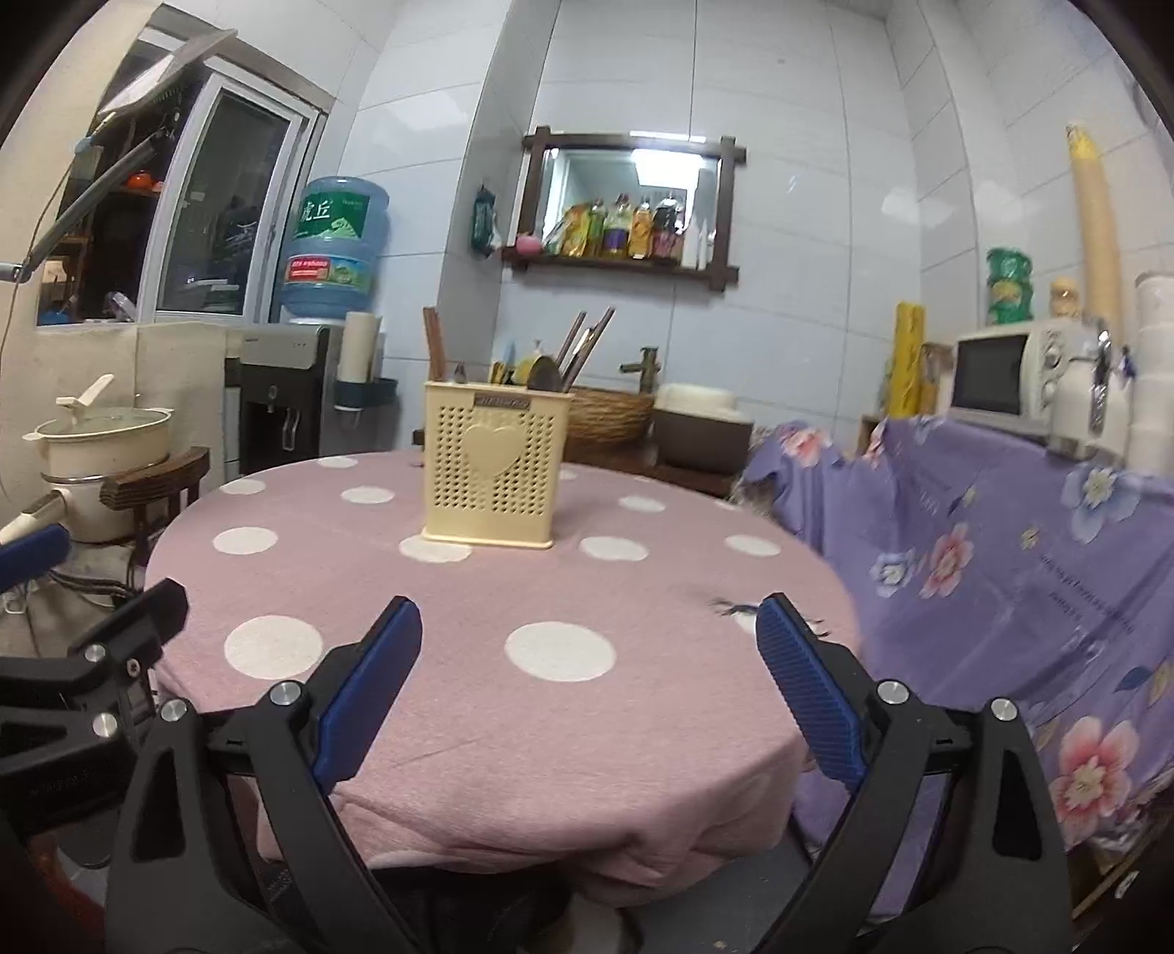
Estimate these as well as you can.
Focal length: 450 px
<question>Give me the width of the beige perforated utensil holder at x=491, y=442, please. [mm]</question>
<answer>Just about 129 millimetres.</answer>
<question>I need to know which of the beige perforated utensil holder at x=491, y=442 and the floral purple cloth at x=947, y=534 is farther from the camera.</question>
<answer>The floral purple cloth.</answer>
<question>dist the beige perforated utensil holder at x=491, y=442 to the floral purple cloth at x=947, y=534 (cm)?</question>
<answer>Straight line: 87.1 centimetres.</answer>
